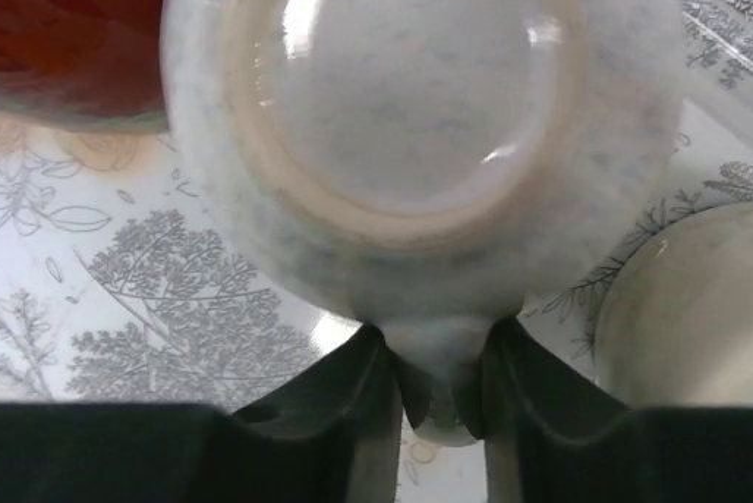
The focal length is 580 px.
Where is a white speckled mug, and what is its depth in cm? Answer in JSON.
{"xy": [424, 65], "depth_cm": 8.0}
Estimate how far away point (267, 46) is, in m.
0.082
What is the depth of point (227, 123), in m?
0.086
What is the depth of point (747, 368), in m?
0.088
